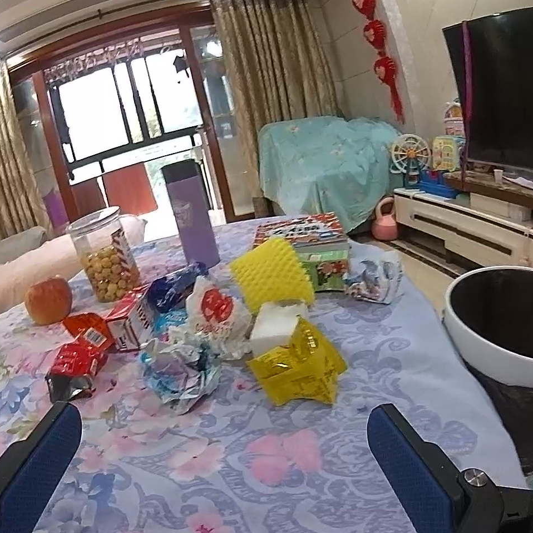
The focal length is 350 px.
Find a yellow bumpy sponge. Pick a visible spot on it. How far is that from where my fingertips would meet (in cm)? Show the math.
Where the fingertips would meet: at (226, 401), depth ≈ 12.9 cm
Yellow bumpy sponge: at (269, 274), depth ≈ 36.3 cm
Ahead = object depth - fingertip depth = 36.3 - 12.9 = 23.4 cm
Right of the fingertips ≈ 4.8 cm
Down from the fingertips ≈ -7.1 cm
Total distance = sqrt(ahead^2 + right^2 + down^2) = sqrt(23.4^2 + 4.8^2 + (-7.1)^2) = 24.9 cm
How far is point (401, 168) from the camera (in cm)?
163.2
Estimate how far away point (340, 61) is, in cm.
215.7
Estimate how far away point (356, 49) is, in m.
1.88
